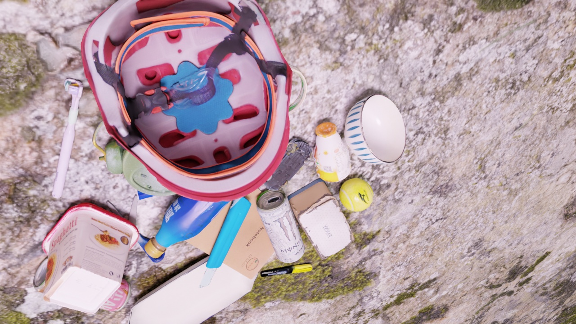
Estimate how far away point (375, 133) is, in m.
0.67
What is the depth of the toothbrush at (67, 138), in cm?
55.5
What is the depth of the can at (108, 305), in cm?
69.5
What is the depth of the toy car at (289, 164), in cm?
71.1
